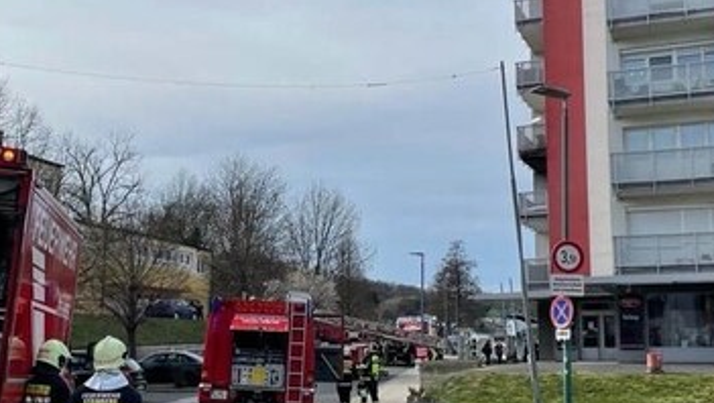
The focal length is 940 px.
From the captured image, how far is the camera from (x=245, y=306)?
20828mm

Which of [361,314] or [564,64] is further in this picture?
[361,314]

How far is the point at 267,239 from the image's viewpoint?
60809mm

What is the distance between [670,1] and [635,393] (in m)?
17.9

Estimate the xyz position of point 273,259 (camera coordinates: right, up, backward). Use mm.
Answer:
(-5359, -3759, -60771)

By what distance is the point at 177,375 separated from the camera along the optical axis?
1478 inches

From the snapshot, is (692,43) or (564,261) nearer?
(564,261)

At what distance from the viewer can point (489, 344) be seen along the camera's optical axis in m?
54.9

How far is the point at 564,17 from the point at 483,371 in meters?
14.8

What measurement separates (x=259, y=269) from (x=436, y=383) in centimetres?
2817

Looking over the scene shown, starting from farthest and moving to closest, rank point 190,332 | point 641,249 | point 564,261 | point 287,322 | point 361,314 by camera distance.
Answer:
point 361,314 → point 190,332 → point 641,249 → point 287,322 → point 564,261

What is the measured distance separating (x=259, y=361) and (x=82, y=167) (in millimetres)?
29216

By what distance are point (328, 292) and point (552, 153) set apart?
1493 inches

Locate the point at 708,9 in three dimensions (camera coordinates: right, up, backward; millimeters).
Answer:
(13088, 7139, -34756)

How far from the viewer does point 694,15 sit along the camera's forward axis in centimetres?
3489

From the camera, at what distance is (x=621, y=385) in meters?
25.2

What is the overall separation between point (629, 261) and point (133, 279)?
2318 centimetres

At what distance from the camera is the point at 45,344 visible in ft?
30.9

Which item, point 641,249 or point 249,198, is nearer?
point 641,249

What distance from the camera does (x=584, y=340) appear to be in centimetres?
3643

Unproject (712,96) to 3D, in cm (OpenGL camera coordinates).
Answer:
(1307, 384, -3418)

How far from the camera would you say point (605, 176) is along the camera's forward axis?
117ft

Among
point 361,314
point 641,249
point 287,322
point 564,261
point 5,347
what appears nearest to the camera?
point 5,347
